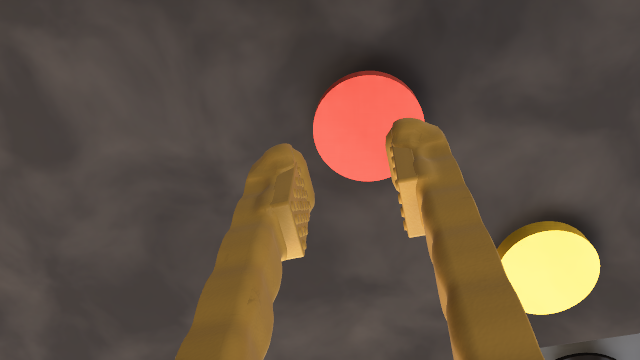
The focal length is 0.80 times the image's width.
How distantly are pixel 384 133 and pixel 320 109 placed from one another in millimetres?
27

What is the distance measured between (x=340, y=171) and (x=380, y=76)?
0.042 m

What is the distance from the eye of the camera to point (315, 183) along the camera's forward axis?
0.224 m

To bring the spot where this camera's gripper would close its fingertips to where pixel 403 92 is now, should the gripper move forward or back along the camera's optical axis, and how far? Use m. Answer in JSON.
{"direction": "forward", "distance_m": 0.024}

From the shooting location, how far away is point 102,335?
264 mm

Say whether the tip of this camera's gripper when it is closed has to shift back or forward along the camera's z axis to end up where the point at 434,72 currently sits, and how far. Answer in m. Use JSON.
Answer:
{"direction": "forward", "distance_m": 0.029}

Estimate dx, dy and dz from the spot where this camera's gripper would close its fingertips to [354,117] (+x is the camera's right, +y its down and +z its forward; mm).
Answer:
(4, -21, 29)

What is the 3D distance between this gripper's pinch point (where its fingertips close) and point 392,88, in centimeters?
4.3

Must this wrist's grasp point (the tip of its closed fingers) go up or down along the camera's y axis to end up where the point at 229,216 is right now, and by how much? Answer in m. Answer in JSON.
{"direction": "down", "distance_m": 0.020}

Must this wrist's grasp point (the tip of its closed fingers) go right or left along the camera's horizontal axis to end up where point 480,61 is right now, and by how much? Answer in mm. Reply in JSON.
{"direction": "right", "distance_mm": 52}

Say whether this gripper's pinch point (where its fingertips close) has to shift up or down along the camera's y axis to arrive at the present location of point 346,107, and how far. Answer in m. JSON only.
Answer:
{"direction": "up", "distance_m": 0.025}

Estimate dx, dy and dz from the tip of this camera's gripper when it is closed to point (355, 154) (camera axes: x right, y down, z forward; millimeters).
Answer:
(5, -7, 36)

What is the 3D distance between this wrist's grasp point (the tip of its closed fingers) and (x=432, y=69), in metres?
0.059

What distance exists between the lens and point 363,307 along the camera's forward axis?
24.9 centimetres

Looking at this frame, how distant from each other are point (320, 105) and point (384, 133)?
0.028 meters

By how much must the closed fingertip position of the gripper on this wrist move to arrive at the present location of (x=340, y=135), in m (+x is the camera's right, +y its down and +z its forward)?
(-0.002, -0.014, 0.033)

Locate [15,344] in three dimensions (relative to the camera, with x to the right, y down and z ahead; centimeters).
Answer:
(-15.9, 8.6, 27.0)

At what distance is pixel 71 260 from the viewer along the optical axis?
246 mm

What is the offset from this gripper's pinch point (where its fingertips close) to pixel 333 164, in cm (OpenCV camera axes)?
(-0.4, -0.3, 3.8)

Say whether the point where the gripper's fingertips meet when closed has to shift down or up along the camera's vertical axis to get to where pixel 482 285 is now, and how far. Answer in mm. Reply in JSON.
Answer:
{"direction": "down", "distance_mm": 22}
